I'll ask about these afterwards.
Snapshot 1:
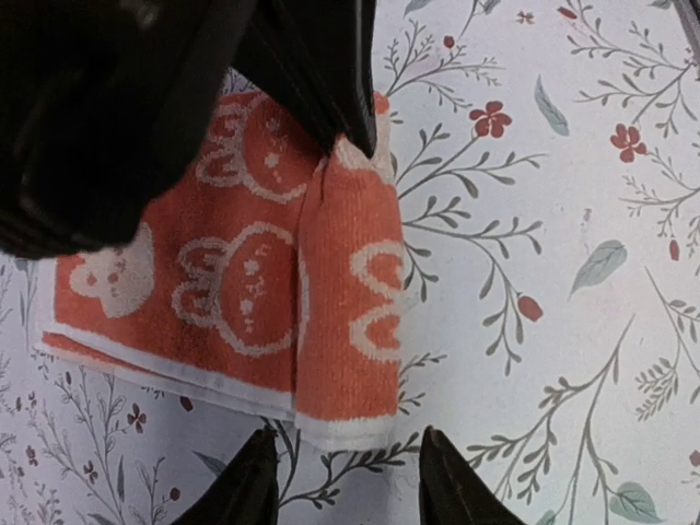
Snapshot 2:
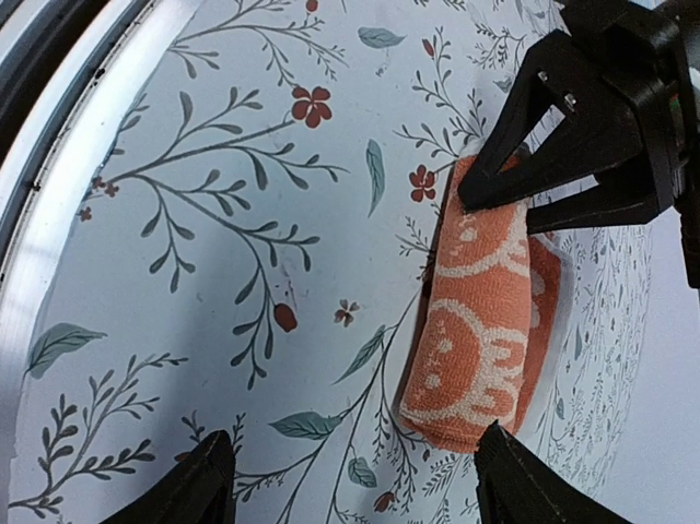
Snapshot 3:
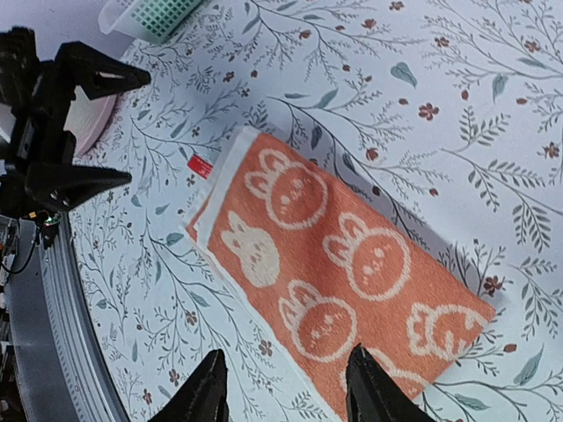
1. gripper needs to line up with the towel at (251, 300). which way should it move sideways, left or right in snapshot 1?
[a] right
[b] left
b
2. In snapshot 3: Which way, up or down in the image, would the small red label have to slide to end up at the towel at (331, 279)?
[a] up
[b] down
b
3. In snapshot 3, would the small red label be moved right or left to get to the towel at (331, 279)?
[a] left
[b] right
b
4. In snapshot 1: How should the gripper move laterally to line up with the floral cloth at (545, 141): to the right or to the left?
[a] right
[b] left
a
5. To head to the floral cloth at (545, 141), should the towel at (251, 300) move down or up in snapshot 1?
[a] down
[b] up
b
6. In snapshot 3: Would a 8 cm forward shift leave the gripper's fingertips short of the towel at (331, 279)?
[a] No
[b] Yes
b
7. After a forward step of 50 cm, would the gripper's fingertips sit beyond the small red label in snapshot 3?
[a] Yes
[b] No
a
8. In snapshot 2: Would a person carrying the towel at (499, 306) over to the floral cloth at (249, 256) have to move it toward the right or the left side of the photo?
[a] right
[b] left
b
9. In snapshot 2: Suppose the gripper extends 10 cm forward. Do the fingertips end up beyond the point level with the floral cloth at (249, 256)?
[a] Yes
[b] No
a
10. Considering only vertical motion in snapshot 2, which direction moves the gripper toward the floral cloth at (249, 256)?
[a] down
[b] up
b
